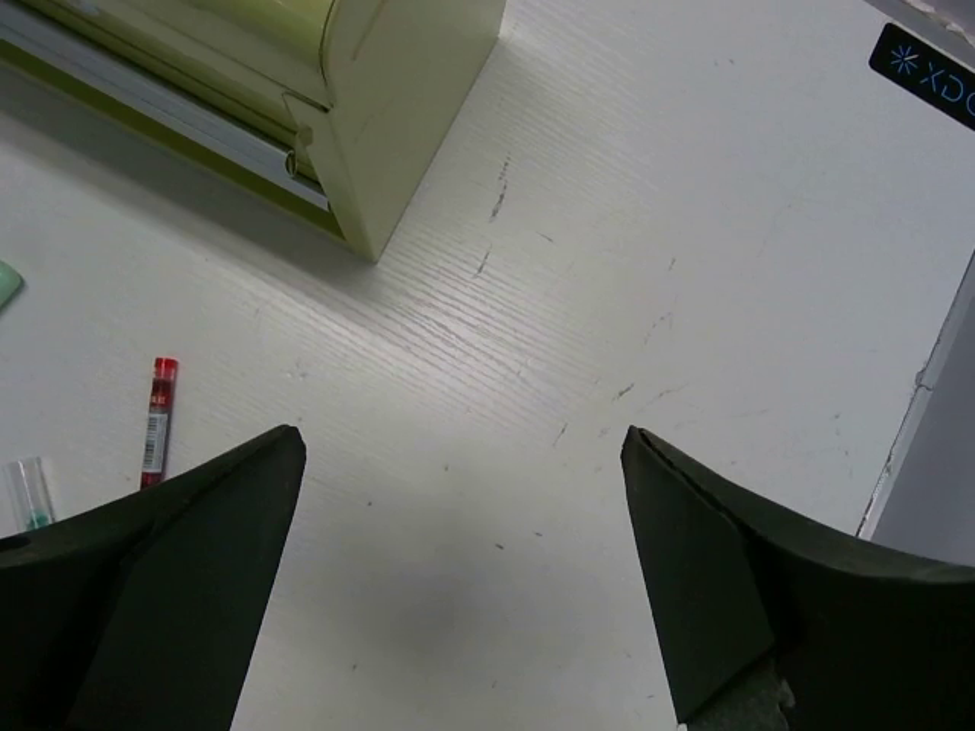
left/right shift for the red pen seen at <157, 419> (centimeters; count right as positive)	-16.2
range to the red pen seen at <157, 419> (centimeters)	30.1
